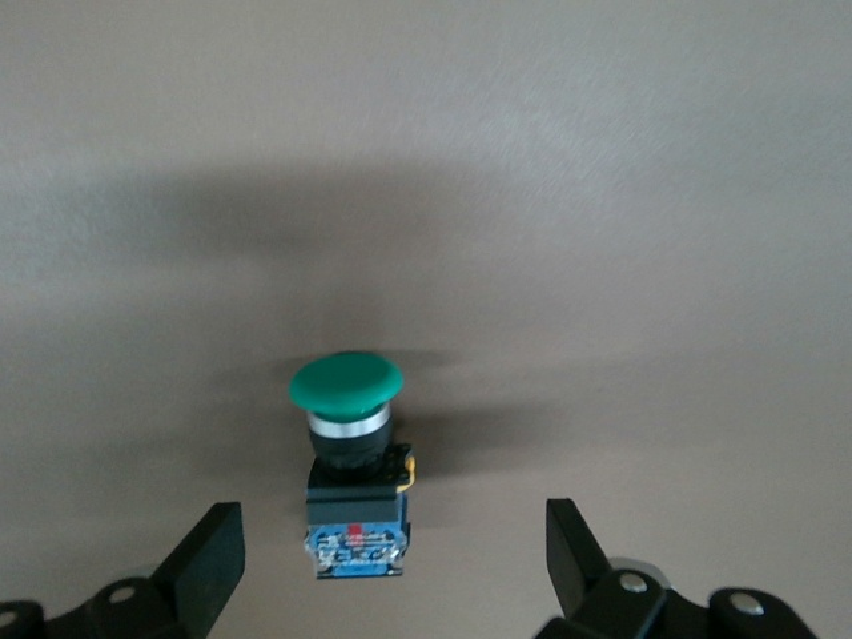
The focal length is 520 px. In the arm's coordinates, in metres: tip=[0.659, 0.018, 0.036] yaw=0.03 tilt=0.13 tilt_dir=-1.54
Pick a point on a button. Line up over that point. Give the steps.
Button: at (349, 453)
Spot straight below the gripper: (397, 479)
Gap right in the picture: about -0.016 m
Gap up in the picture: about 0.012 m
Picture right, in the arm's axes = (cos(yaw), sin(yaw)) = (cos(0.03), sin(0.03)) = (1.000, 0.030)
Picture up, in the arm's axes = (-sin(yaw), cos(yaw)) = (-0.030, 1.000)
Move = gap right * picture right + gap up * picture up = -0.016 * (1.000, 0.030) + 0.012 * (-0.030, 1.000) = (-0.016, 0.012) m
Target = tip + move = (0.659, 0.018) + (-0.016, 0.012) = (0.643, 0.030) m
Length of the move = sqrt((-0.016)^2 + 0.012^2) = 0.02000 m
Lined up before moving (within 0.02 m)? 0.02000 >= 0.02, so no
